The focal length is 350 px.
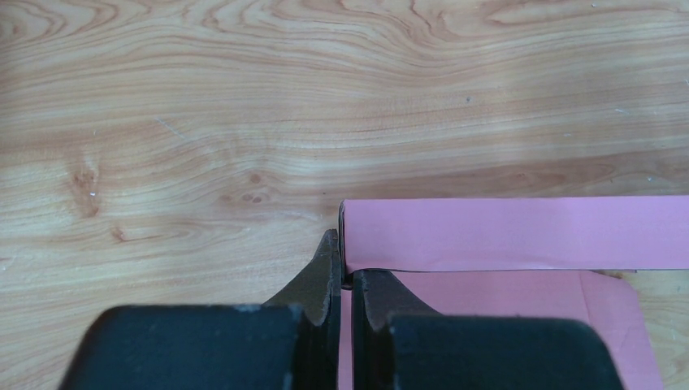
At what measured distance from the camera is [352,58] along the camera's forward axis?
0.633 ft

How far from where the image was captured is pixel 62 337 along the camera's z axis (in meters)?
0.180

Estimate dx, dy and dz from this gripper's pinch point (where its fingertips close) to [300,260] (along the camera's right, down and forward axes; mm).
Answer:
(-25, 15, 34)

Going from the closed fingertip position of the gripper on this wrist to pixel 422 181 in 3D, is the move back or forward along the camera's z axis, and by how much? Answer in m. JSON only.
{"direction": "forward", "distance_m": 0.038}

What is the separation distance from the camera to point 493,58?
0.193 meters

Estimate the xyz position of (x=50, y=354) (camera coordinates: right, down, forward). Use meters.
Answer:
(-0.154, 0.080, 0.179)

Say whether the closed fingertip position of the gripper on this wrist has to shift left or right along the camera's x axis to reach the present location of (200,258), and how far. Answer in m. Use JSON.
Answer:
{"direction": "left", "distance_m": 0.077}

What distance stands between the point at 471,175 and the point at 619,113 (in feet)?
0.296

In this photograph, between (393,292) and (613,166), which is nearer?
(393,292)

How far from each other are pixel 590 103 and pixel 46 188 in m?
0.299

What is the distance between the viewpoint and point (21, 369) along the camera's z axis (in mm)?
178

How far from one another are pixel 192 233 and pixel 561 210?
0.552 ft

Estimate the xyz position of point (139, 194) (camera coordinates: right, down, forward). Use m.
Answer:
(-0.113, -0.002, 0.186)

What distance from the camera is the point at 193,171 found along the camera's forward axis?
187mm

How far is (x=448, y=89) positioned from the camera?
7.55 inches

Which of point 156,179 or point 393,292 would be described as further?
point 156,179

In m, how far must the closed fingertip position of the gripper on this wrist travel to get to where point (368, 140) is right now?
0.063

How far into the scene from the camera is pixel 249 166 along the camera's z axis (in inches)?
7.39

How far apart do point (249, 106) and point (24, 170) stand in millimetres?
126

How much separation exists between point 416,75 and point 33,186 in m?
0.215

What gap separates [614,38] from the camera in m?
0.195

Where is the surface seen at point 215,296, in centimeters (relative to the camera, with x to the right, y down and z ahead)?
(-7.0, 5.1, 18.2)

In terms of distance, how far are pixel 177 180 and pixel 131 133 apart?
3.7 centimetres

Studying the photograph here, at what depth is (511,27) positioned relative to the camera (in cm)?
19.5
